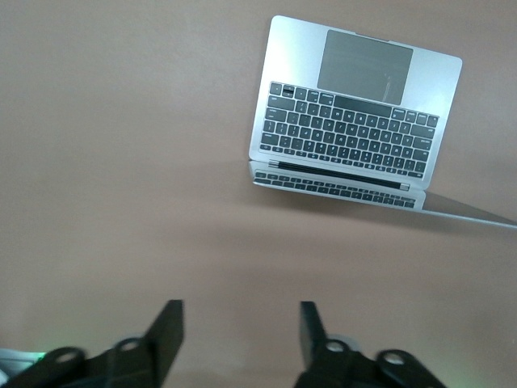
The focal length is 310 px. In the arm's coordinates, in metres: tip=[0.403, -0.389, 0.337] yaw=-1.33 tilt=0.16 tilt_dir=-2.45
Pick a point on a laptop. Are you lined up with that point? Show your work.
Laptop: pixel (354, 105)
Spot straight below the gripper: (239, 188)
Gap right in the picture ≈ 0.178 m
Gap up in the picture ≈ 0.124 m
Picture right, in the arm's axes = (cos(yaw), sin(yaw)) = (cos(-1.33), sin(-1.33)) = (0.238, -0.971)
Picture up, in the arm's axes = (-sin(yaw), cos(yaw)) = (0.971, 0.238)
Move = gap right × picture right + gap up × picture up = 0.178 × (0.238, -0.971) + 0.124 × (0.971, 0.238) = (0.163, -0.143) m
New position = tip + move = (0.403, -0.389) + (0.163, -0.143) = (0.566, -0.532) m
Distance to move = √(0.163² + (-0.143)²) = 0.217 m
Lined up (within 0.02 m)? 0.217 ≥ 0.02, so no
